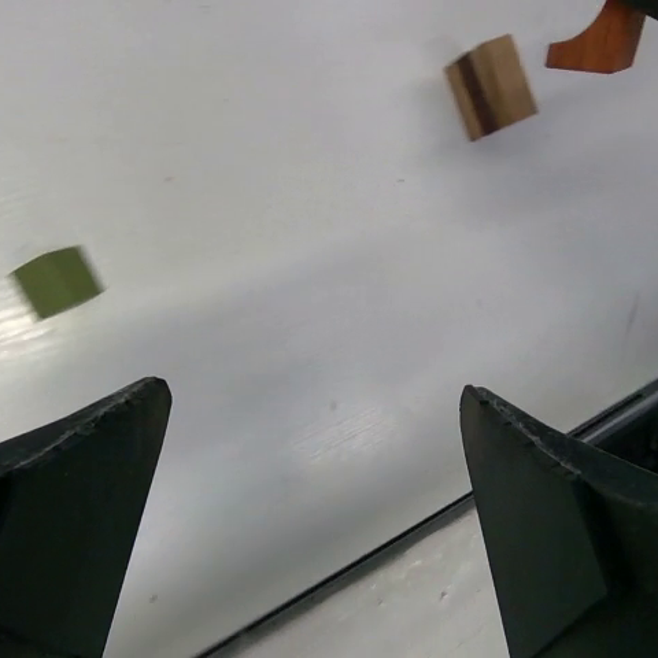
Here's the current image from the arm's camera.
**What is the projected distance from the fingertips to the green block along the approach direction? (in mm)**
Around 118 mm to go.

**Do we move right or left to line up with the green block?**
From what I can see, left.

